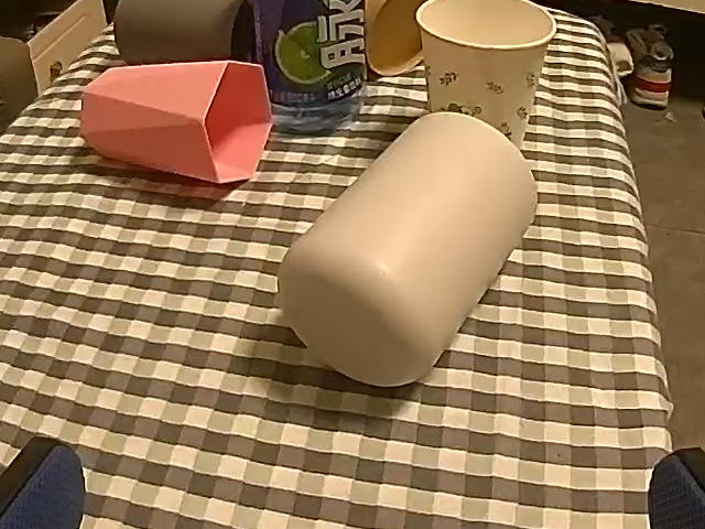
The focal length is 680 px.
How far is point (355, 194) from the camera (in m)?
0.264
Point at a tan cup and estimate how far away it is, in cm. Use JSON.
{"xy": [399, 7], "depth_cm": 41.9}
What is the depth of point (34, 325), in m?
0.293
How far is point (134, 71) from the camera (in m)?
0.351
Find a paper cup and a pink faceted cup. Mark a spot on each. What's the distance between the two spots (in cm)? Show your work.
Paper cup: at (484, 62), depth ≈ 31.9 cm
Pink faceted cup: at (179, 133), depth ≈ 32.9 cm
Gap across the image ≈ 15.5 cm
Depth gap = 32.9 − 31.9 = 1.0 cm
Straight-line distance = √(gap across the image² + depth gap²) = √(15.5² + 1.0²) = 15.5 cm
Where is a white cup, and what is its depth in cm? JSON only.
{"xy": [410, 249], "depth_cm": 24.0}
